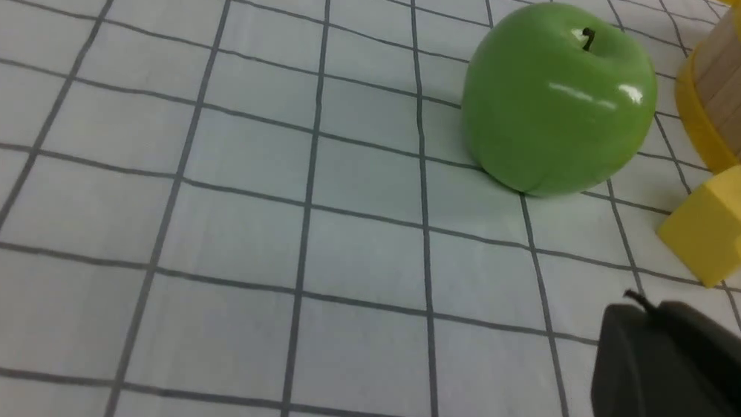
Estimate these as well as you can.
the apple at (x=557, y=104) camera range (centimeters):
25.4
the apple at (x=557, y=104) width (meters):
0.076
